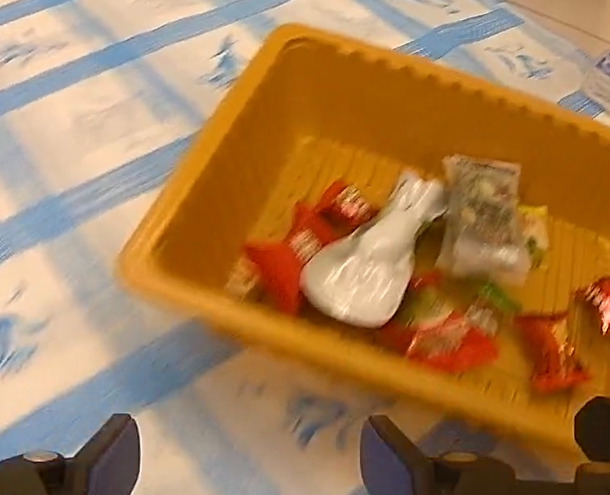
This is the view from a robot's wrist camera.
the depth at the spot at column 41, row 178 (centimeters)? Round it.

37 centimeters

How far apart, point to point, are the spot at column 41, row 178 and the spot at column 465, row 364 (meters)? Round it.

0.26 meters

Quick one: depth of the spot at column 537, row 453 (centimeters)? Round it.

30 centimeters

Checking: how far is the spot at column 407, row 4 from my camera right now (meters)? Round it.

0.54 meters

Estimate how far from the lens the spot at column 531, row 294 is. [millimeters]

355 millimeters

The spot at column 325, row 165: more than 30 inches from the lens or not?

No

